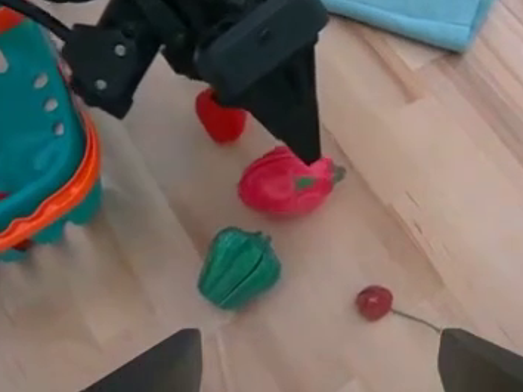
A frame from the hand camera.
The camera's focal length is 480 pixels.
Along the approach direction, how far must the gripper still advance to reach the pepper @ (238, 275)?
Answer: approx. 192mm
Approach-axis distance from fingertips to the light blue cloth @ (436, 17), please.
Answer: approx. 359mm
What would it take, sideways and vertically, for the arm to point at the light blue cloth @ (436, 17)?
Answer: right 120mm, then up 107mm
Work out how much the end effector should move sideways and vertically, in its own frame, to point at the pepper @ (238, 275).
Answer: left 40mm, then down 63mm
